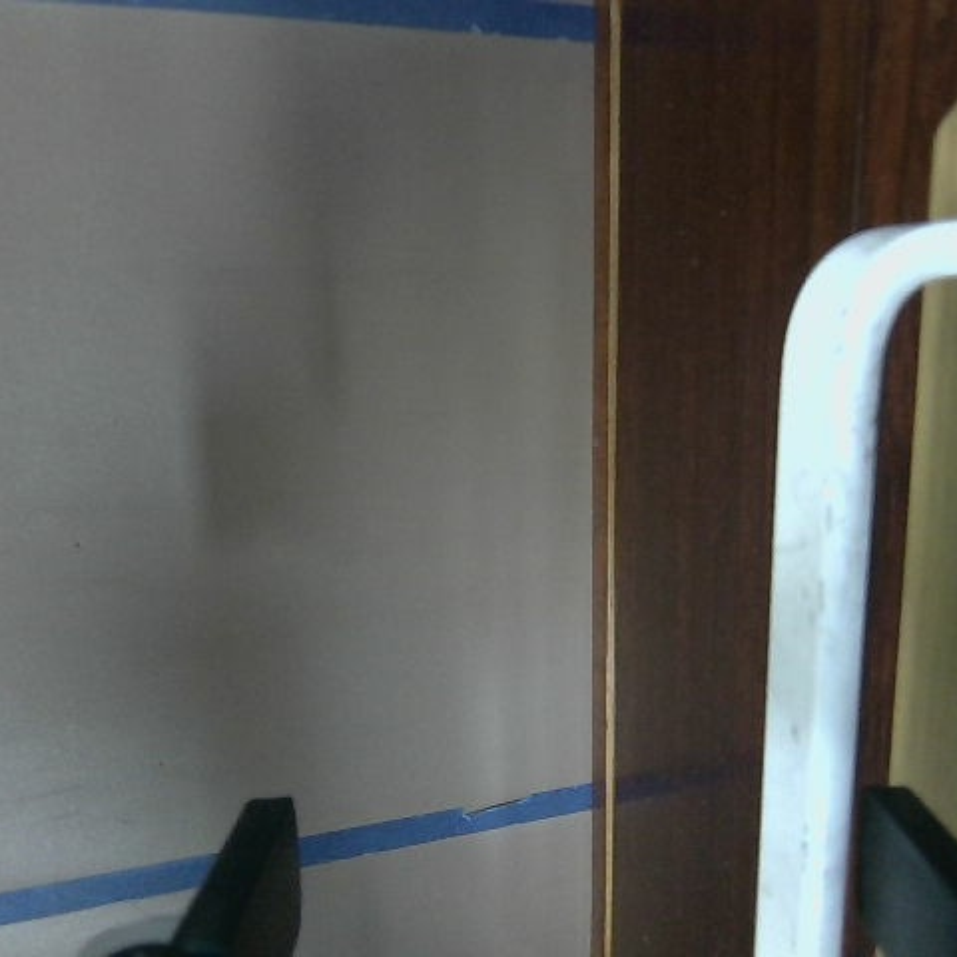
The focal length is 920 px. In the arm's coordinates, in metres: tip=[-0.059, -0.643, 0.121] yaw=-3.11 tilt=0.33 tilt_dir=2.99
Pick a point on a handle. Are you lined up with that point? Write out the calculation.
Handle: at (856, 290)
Where the gripper would land: (410, 609)
Gap right in the picture ≈ 0.027 m
Gap up in the picture ≈ 0.087 m
Picture right, in the arm's axes = (cos(yaw), sin(yaw)) = (cos(-3.11), sin(-3.11)) = (-1.000, -0.032)
Picture up, in the arm's axes = (-sin(yaw), cos(yaw)) = (0.032, -1.000)
Move = gap right · picture right + gap up · picture up = 0.027 · (-1.000, -0.032) + 0.087 · (0.032, -1.000) = (-0.024, -0.088) m
New position = tip + move = (-0.059, -0.643) + (-0.024, -0.088) = (-0.083, -0.731) m
Distance to move = √((-0.024)² + (-0.088)²) = 0.091 m
Lined up (within 0.02 m)? 0.091 ≥ 0.02, so no
